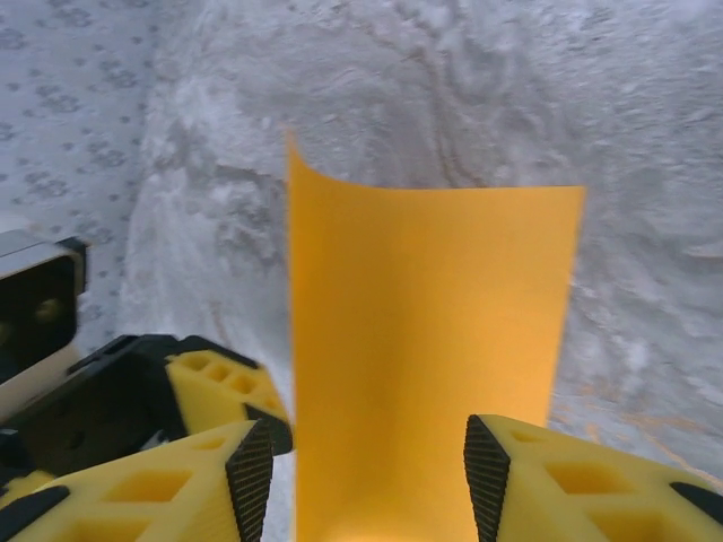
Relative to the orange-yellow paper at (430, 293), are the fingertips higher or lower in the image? lower
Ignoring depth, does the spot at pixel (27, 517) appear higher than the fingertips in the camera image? no
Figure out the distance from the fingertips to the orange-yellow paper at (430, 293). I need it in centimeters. 10.6 centimeters
